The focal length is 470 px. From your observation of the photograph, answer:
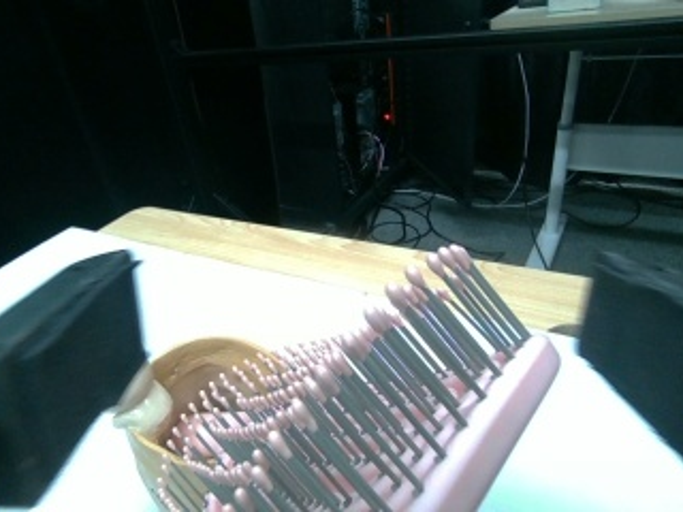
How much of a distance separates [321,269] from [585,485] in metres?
0.26

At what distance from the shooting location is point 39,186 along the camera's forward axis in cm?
114.0

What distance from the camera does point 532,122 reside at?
150.1 cm

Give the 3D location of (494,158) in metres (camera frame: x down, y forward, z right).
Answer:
(-0.335, 1.617, 0.522)

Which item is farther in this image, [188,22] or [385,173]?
[385,173]

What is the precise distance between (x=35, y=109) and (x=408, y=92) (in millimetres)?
1266

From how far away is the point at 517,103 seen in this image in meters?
1.48

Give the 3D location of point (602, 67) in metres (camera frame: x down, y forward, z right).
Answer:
(-0.566, 1.414, 0.781)

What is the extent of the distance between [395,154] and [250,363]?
1845 millimetres

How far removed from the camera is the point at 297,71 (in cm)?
138.9

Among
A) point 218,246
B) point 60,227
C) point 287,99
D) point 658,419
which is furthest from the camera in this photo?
point 287,99

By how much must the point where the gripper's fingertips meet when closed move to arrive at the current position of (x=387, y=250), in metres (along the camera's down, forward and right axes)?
(-0.012, 0.333, 0.039)

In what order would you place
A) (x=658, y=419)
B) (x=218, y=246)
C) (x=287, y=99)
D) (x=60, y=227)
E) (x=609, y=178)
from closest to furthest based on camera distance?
(x=658, y=419)
(x=218, y=246)
(x=60, y=227)
(x=287, y=99)
(x=609, y=178)

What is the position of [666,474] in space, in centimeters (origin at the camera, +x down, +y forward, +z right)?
(10.2, 22.1, 15.1)

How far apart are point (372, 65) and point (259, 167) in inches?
29.42

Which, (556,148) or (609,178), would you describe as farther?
(609,178)

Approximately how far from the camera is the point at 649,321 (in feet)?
0.26

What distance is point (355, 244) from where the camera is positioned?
46.6 centimetres

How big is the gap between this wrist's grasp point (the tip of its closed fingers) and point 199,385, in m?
0.14

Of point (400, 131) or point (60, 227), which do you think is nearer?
point (60, 227)

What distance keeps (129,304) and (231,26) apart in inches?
53.04

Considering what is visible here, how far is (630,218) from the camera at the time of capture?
1.72 m

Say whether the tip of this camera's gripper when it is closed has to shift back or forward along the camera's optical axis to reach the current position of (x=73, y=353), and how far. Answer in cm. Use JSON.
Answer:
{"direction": "back", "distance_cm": 4.6}

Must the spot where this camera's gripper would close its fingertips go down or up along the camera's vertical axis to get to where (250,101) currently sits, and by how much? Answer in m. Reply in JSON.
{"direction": "up", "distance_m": 0.458}

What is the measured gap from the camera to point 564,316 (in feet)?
1.10

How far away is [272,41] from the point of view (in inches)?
51.60

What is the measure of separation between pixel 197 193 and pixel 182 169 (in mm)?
95
